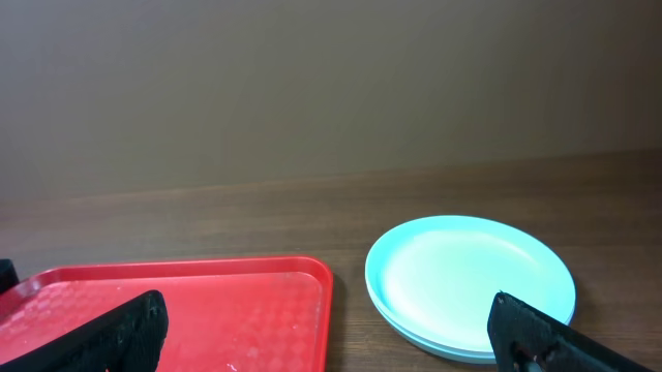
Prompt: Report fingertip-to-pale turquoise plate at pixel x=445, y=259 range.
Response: The fingertips are 11.7 inches from the pale turquoise plate at pixel x=445, y=259.

